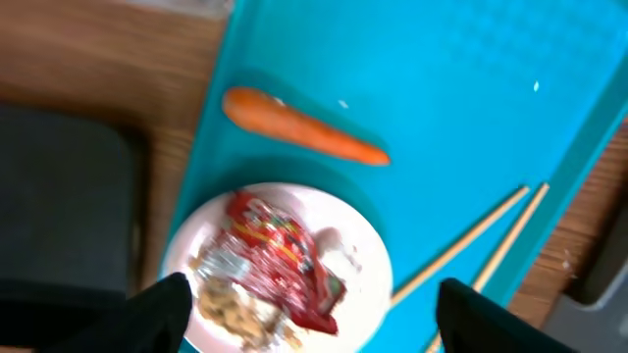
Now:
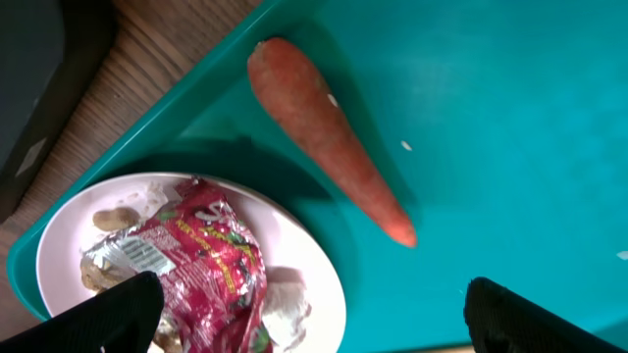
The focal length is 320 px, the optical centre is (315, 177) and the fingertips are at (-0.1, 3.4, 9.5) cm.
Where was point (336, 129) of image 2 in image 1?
[291, 116]
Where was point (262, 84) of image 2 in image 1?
[237, 116]
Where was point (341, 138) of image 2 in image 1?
[297, 119]
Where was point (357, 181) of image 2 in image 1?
[323, 139]
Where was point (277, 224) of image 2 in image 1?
[297, 197]
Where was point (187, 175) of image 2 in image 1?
[226, 194]
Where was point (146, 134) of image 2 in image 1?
[193, 183]
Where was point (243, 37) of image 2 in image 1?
[213, 99]
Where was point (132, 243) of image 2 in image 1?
[218, 257]
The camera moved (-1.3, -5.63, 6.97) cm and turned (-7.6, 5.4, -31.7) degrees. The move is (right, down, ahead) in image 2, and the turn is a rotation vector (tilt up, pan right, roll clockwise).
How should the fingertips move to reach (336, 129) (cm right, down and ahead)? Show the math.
Same point in image 1: (291, 116)
Lens distortion: small
With the camera's turn undone = (291, 116) rotated by (7.6, -5.4, 31.7) degrees = (310, 60)
Shift in y = 60 - 129 = -69 px
Pixels from centre = 60 - 177 = -117 px
Depth = (focal length × move down - pixels from centre × move ahead) / shift = (320 × (-5.63) - (-117) × 6.97) / (-69) = (-1801.6 - (-815.49)) / (-69) = -986.11 / (-69) = 14.3 cm
Right of the camera = (x - centre x) × depth / focal length = (336 - 315) × 14.3 / 320 = 0.9 cm
Down from the camera = (y - centre y) × depth / focal length = (129 - 177) × 14.3 / 320 = -2.1 cm
Offset = (right, down, depth) - fingertips = (0.9, -2.1, 14.3) - (-0.1, 3.4, 9.5) = (1.0, -5.5, 4.8) cm
Between the fingers? no
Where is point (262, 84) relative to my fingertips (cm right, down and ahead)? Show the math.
Same point in image 1: (237, 116)
Lens distortion: small
With the camera's turn undone = (237, 116) rotated by (7.6, -5.4, 31.7) degrees = (261, 28)
Shift in y = 28 - 84 = -56 px
Pixels from centre = 28 - 177 = -149 px
Depth = (focal length × move down - pixels from centre × move ahead) / shift = (320 × (-5.63) - (-149) × 6.97) / (-56) = (-1801.6 - (-1038.53)) / (-56) = -763.07 / (-56) = 13.6 cm
Right of the camera = (x - centre x) × depth / focal length = (262 - 315) × 13.6 / 320 = -2.3 cm
Down from the camera = (y - centre y) × depth / focal length = (84 - 177) × 13.6 / 320 = -4.0 cm
Offset = (right, down, depth) - fingertips = (-2.3, -4.0, 13.6) - (-0.1, 3.4, 9.5) = (-2.2, -7.4, 4.1) cm
Between the fingers? no
